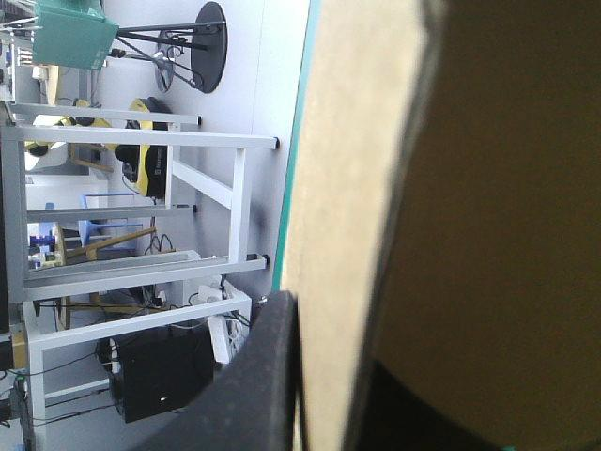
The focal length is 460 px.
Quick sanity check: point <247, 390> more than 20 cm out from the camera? No.
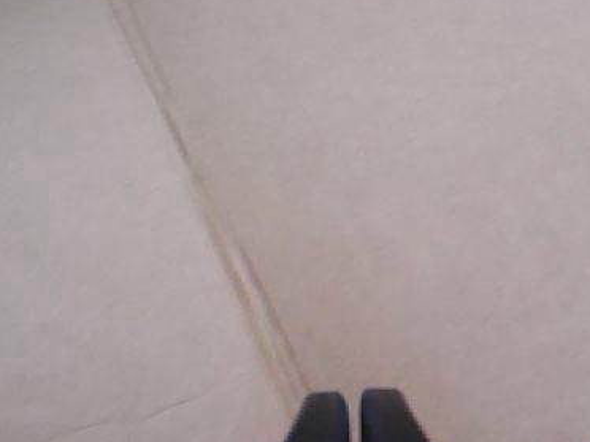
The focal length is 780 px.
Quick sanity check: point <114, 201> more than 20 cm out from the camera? Yes.
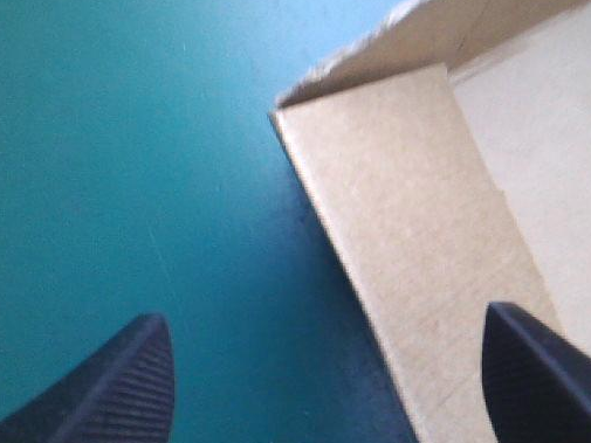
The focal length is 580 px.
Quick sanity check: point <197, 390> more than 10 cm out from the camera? Yes.
